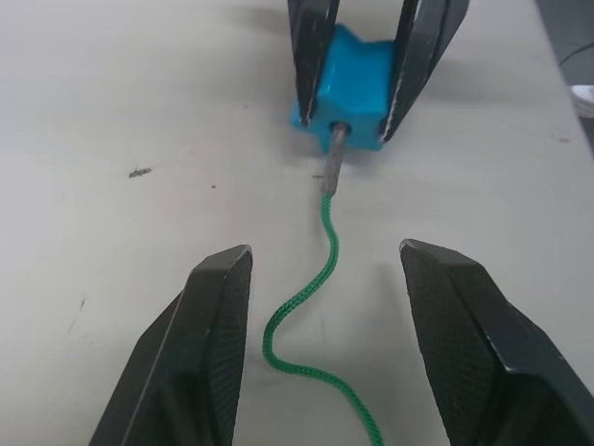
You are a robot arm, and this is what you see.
Taking depth into account, point 228,219 and point 346,64 are 58 millimeters apart.
Point 369,128 lies at a distance from point 312,22 of about 33 millimeters.
The distance between the camera and point 535,29 comes out to 180 millimeters.
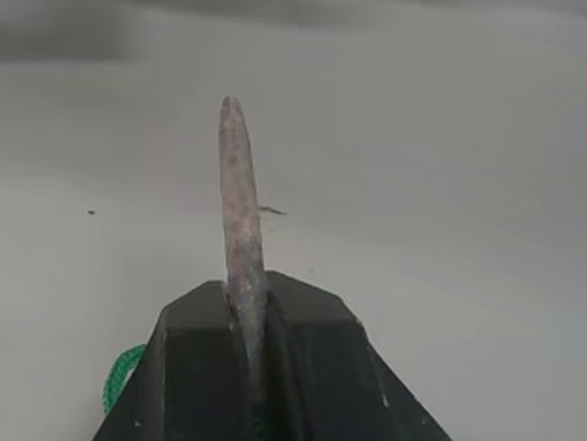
Taking depth into account, point 244,280 and point 263,327 are 7 millimeters apart.
Point 570,19 lies at a distance from point 57,339 of about 164 millimeters.
The distance between the camera and point 263,327 comes out to 83 millimeters.
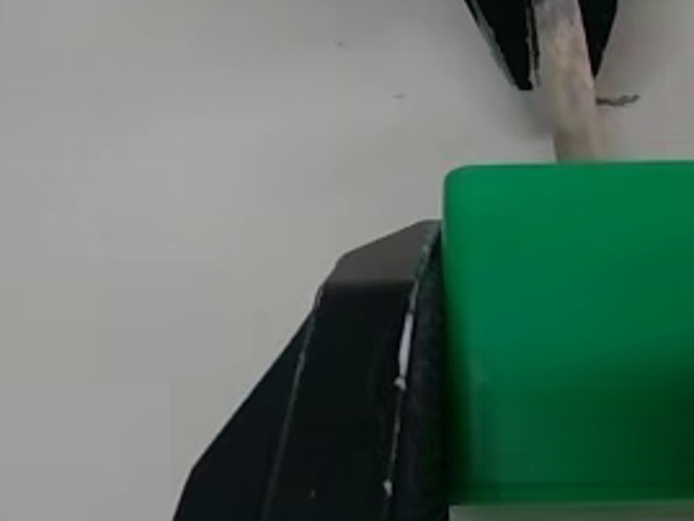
Taking depth into account, point 463,398 and point 181,274 are 46 millimeters apart.
Point 349,295 lies at a distance from the green block near 610,326 of about 21 millimeters.
The distance between the camera and point 447,104 comes out to 116 millimeters.
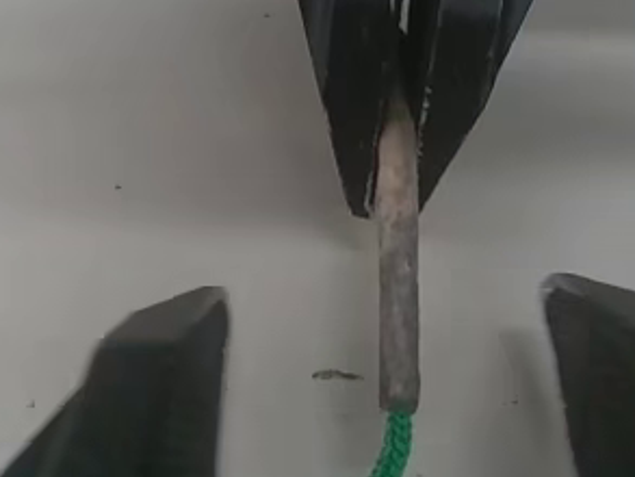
Taking depth into account, point 83,215 and point 363,70 are 44 millimeters apart.
Point 120,115 lies at a distance from point 55,347 of about 38 millimeters.
The distance between the camera and point 83,215 comes out to 117 millimeters.
